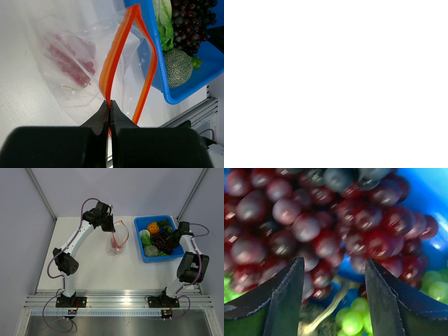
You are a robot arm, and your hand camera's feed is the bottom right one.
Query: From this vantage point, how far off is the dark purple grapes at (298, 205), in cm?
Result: It's roughly 18.0 cm from the lens.
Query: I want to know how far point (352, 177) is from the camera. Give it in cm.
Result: Looks like 15.1 cm.
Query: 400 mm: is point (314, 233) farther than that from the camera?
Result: No.
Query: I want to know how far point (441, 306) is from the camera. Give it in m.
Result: Somewhere near 0.077 m.
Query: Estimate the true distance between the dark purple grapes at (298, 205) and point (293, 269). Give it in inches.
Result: ~2.9 in
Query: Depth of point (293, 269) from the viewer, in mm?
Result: It's roughly 120 mm from the lens.
